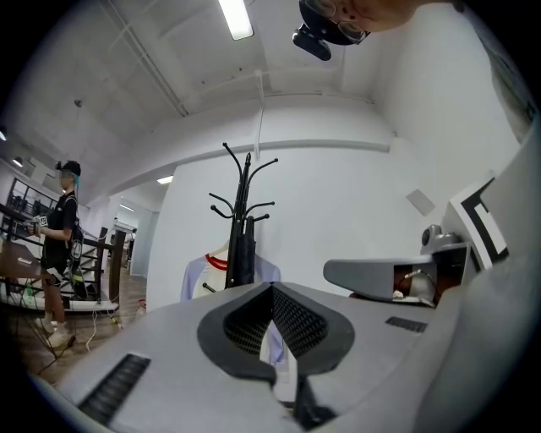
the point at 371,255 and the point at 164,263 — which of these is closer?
the point at 371,255

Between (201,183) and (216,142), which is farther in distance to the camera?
(216,142)

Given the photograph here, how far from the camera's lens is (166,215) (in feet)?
3.678

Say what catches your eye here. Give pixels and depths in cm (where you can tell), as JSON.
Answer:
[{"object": "cap", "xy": [71, 167]}, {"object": "shirt", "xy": [195, 275], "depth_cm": 51.2}, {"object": "coat stand", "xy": [246, 183], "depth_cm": 63.6}, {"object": "ceiling light", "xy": [237, 17]}, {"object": "umbrella", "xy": [248, 253], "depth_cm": 49.7}]

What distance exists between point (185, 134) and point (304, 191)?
2.025 m

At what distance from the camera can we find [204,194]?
1104mm

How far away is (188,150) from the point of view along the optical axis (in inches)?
53.46

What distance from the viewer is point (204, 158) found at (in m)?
1.305

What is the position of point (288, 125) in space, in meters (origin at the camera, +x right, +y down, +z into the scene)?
(0.177, -0.942, 1.161)

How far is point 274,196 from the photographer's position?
3.185 feet

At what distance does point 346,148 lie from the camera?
102.4 cm

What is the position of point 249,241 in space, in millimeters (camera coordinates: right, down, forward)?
(-89, 105, 509)

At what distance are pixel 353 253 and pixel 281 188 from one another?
702 millimetres

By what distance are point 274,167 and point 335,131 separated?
0.716 meters

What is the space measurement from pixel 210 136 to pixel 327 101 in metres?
1.576

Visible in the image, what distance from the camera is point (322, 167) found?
0.993 metres

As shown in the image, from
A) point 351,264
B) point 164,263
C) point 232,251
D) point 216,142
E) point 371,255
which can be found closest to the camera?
point 351,264

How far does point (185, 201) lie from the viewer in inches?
44.24
